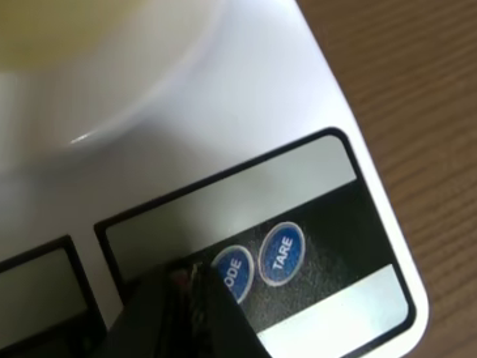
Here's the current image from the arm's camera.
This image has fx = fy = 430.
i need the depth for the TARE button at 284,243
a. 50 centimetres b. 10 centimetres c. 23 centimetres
b

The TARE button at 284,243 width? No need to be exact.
1 centimetre.

